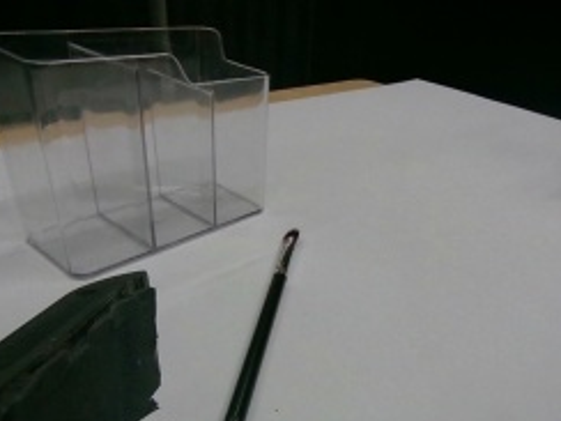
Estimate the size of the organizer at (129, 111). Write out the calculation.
Real size ≈ 13.2 cm
Opposite edges: (5, 155), (264, 146)
Size in the image = √((264 − 5)² + (155 − 146)²) = 259 px
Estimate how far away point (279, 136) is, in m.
0.46
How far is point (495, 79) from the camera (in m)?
1.29
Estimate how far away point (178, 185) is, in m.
0.27
